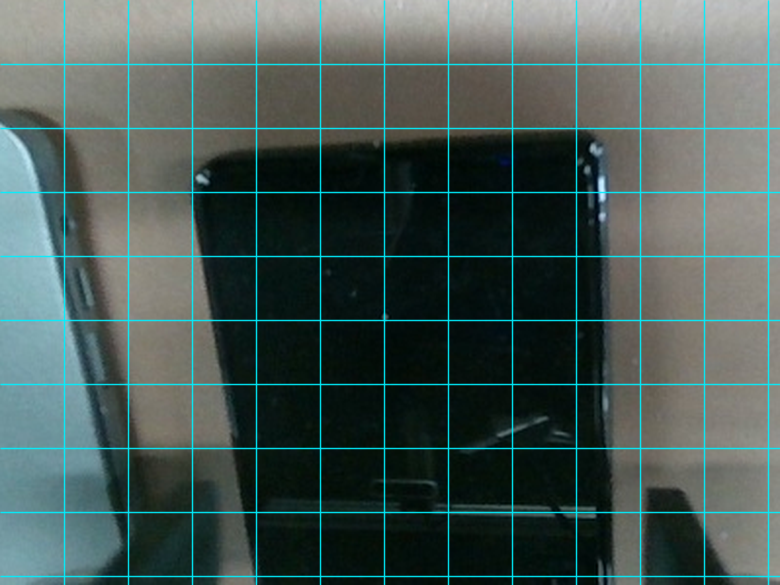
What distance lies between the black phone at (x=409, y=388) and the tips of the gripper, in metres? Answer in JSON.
{"answer_m": 0.040}
